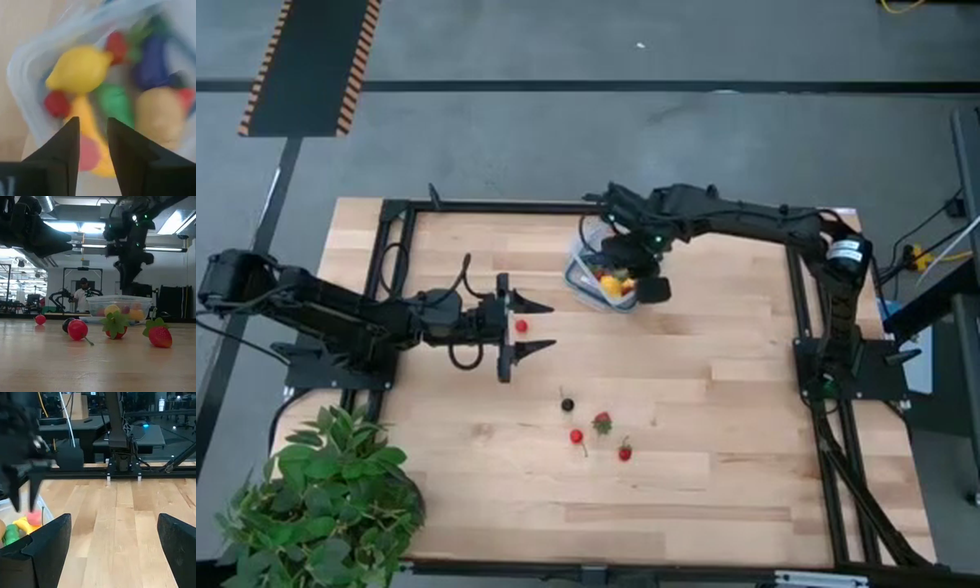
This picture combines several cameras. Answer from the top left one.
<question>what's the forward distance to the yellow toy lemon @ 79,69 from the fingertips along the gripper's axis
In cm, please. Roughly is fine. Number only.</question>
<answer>6</answer>
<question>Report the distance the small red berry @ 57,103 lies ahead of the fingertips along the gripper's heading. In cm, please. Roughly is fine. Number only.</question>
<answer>6</answer>
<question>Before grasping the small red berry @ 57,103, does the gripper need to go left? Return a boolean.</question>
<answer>true</answer>
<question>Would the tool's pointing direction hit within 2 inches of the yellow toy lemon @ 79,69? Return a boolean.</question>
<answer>true</answer>
